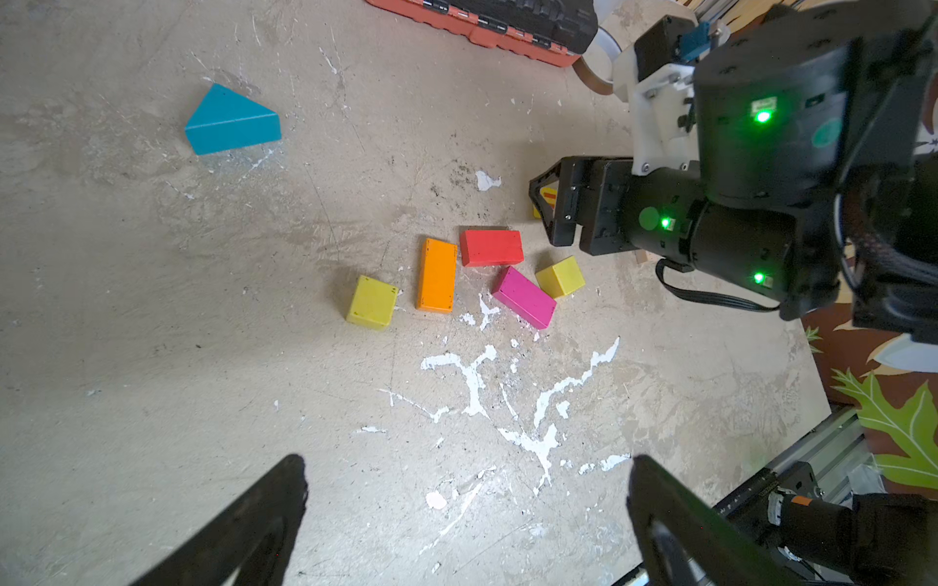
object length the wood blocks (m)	0.059
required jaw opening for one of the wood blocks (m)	0.031
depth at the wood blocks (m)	0.281
